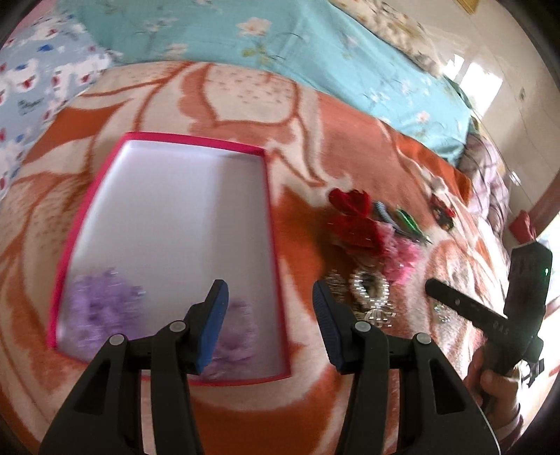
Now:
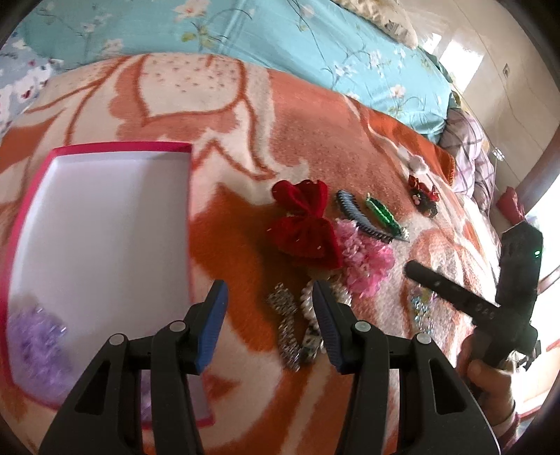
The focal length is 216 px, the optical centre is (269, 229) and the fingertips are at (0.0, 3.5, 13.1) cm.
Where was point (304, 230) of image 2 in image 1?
[356, 226]
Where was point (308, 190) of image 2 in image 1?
[356, 197]
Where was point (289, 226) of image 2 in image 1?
[344, 222]
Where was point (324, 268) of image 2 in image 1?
[369, 257]
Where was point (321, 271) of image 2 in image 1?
[365, 259]
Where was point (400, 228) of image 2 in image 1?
[423, 235]
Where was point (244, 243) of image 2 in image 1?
[306, 235]
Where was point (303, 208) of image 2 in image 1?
[353, 210]
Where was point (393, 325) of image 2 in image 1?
[418, 310]
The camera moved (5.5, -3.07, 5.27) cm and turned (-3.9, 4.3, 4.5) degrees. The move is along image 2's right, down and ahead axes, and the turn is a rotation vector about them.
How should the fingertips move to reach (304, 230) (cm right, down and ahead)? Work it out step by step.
Match in image 1: (356, 226)
Lens distortion: too large to triangulate
Depth ≈ 21.6 cm
Right of the camera = (x − centre x) × depth ÷ focal length = (304 − 269) × 21.6 ÷ 216 = 3.5 cm
Down from the camera = (y − centre y) × depth ÷ focal length = (230 − 229) × 21.6 ÷ 216 = 0.1 cm
From the fingertips = (right, down, depth) − fingertips = (3.5, 0.1, 21.6) − (0.0, 3.5, 13.1) = (3.5, -3.4, 8.5) cm
Between the fingers? no
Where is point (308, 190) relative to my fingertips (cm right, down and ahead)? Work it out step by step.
Match in image 1: (356, 197)
Lens distortion: too large to triangulate
Depth ≈ 25.6 cm
Right of the camera = (x − centre x) × depth ÷ focal length = (308 − 269) × 25.6 ÷ 216 = 4.6 cm
Down from the camera = (y − centre y) × depth ÷ focal length = (190 − 229) × 25.6 ÷ 216 = -4.6 cm
From the fingertips = (right, down, depth) − fingertips = (4.6, -4.6, 25.6) − (0.0, 3.5, 13.1) = (4.6, -8.1, 12.5) cm
Between the fingers? no
